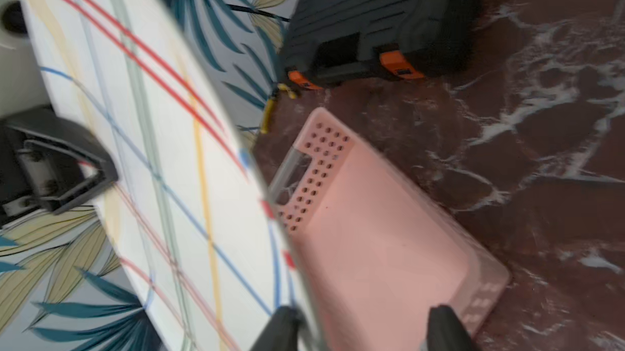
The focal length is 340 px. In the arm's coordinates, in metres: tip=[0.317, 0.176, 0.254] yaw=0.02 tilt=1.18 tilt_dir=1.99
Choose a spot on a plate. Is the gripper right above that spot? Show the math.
Plate: pixel (195, 232)
Spot straight below the gripper: (594, 346)
Gap right in the picture ≈ -0.069 m
Gap up in the picture ≈ 0.030 m
Picture right, in the arm's axes = (cos(yaw), sin(yaw)) = (cos(0.02), sin(0.02)) = (1.000, 0.020)
Picture up, in the arm's axes = (-sin(yaw), cos(yaw)) = (-0.020, 1.000)
Move = gap right × picture right + gap up × picture up = -0.069 × (1.000, 0.020) + 0.030 × (-0.020, 1.000) = (-0.070, 0.029) m
Goal = tip + move = (0.317, 0.176) + (-0.070, 0.029) = (0.247, 0.205) m
Length of the move = √((-0.070)² + 0.029²) = 0.076 m
Lined up (within 0.02 m)? 0.076 ≥ 0.02, so no
